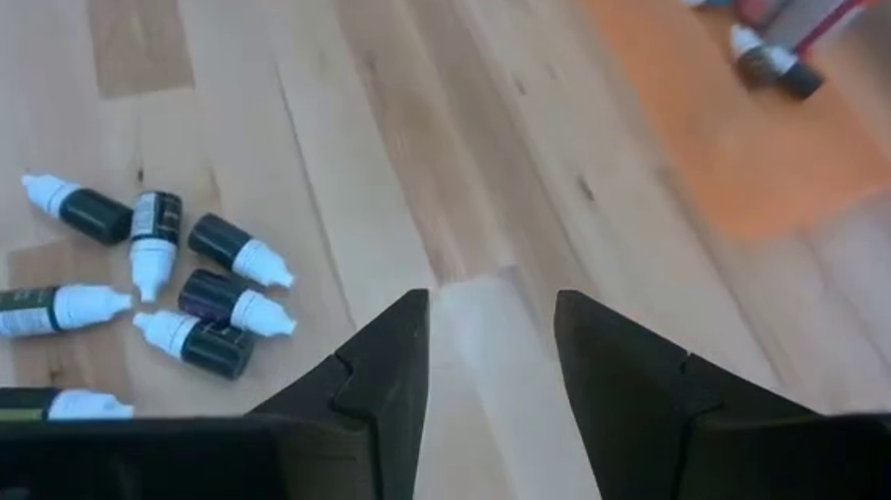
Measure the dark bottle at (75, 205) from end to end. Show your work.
True size ~ 5.2 cm
Edge pixels: (22, 178), (128, 232)
Size in the image = sqrt((128 - 22)**2 + (232 - 178)**2) = 119 px
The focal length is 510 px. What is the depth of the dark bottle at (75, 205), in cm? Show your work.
Depth = focal length * true size / size in the image = 510 * 5.2 / 119 = 22.3 cm
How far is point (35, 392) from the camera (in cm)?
18.7
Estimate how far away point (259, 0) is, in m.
0.306
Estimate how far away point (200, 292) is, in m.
0.212
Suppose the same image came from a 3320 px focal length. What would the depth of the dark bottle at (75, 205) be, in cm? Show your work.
Depth = focal length * true size / size in the image = 3320 * 5.2 / 119 = 145.1 cm
